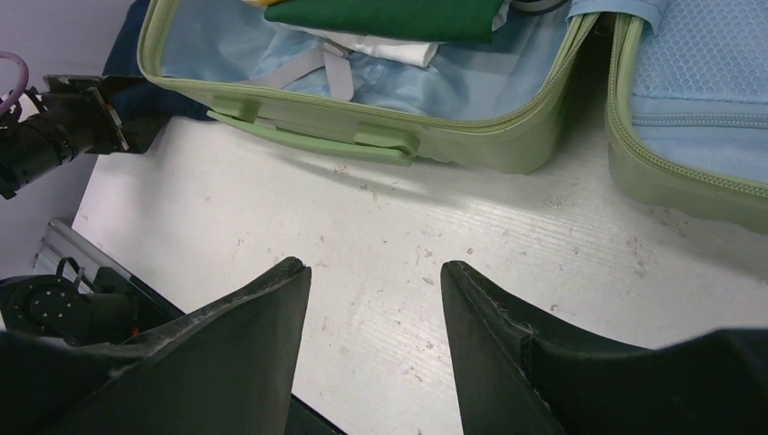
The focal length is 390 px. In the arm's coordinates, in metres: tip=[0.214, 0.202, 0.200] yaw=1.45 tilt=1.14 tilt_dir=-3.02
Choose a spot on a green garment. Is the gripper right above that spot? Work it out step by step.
Green garment: pixel (411, 20)
Where the gripper would land: (488, 283)
Gap right in the picture ≈ -0.037 m
Gap up in the picture ≈ 0.213 m
Picture right, in the arm's axes = (cos(yaw), sin(yaw)) = (cos(1.45), sin(1.45)) = (0.121, 0.993)
Picture up, in the arm's axes = (-sin(yaw), cos(yaw)) = (-0.993, 0.121)
Move = gap right · picture right + gap up · picture up = -0.037 · (0.121, 0.993) + 0.213 · (-0.993, 0.121) = (-0.216, -0.011) m
Goal = tip + move = (0.214, 0.202) + (-0.216, -0.011) = (-0.002, 0.191) m
Distance to move = √((-0.216)² + (-0.011)²) = 0.216 m
Lined up (within 0.02 m)? 0.216 ≥ 0.02, so no
